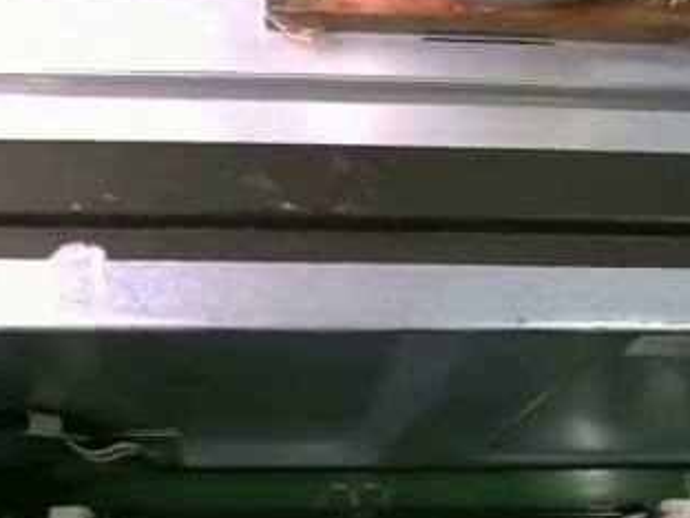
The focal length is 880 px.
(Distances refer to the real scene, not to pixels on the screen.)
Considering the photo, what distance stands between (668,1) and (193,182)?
26.1cm

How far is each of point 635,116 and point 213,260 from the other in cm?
24.2

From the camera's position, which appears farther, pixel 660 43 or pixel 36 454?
pixel 660 43

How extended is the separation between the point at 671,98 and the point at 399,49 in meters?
0.092

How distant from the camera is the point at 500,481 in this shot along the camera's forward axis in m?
0.223

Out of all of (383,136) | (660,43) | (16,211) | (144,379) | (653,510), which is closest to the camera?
(16,211)

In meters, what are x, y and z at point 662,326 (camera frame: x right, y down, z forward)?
(0.031, 0.007, 0.085)

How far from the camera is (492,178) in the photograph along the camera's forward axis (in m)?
0.087

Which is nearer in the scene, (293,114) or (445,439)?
(445,439)

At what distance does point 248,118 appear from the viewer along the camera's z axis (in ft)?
0.930

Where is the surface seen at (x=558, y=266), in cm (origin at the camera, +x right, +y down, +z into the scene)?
(2.1, 0.1, 8.6)

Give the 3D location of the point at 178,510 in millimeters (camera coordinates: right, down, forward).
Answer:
(-42, 63, 215)

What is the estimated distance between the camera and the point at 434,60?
11.69 inches

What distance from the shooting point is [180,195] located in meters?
0.084

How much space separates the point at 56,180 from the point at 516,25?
24.0 cm

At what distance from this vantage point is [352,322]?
0.082 metres

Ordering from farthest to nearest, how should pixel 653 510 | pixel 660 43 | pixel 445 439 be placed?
pixel 660 43
pixel 653 510
pixel 445 439

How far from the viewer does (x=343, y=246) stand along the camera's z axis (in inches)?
3.33

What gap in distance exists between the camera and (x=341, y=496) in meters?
0.219

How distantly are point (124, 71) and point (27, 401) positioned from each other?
14.9 centimetres

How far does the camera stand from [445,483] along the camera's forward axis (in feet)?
0.730

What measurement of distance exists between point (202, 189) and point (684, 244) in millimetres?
47

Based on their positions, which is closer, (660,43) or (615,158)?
(615,158)
